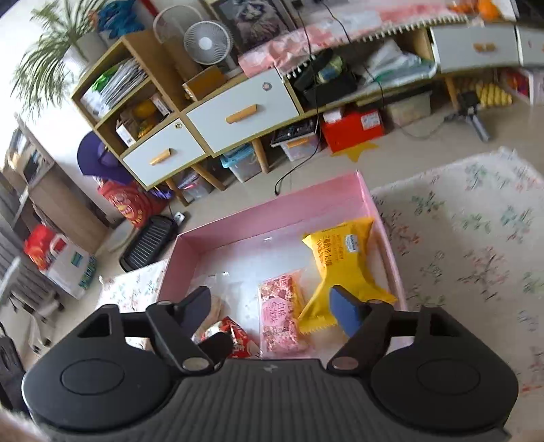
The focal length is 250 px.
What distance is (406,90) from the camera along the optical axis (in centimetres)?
71.5

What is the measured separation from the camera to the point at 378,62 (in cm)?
66.5

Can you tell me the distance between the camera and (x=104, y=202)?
1.537 meters

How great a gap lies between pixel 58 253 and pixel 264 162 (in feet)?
4.138

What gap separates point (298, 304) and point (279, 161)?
0.913 meters

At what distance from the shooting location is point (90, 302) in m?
1.148

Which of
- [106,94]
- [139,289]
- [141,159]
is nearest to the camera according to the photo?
[139,289]

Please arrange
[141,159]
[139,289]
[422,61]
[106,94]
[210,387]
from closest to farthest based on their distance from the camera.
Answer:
[210,387]
[139,289]
[422,61]
[106,94]
[141,159]

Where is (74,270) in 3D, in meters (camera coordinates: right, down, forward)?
(-1.178, 0.234, 1.181)

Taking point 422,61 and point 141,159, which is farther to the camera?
point 141,159

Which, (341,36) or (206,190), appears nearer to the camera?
(341,36)

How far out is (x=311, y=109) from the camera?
0.806 m

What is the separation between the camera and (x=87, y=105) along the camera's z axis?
0.767 m

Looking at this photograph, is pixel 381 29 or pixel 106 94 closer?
pixel 381 29

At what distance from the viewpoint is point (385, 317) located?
7.9 centimetres

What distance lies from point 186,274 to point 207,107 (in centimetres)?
69.1

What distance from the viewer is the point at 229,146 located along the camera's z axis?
0.923 meters

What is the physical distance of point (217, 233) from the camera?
0.328m

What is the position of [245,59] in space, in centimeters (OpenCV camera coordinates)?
(-8.4, -59.3, 72.8)

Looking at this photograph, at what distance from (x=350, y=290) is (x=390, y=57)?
0.878 meters

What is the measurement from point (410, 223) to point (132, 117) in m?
1.134

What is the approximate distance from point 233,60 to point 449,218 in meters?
0.966

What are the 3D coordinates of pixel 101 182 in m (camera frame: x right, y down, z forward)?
(-0.909, -0.267, 1.137)
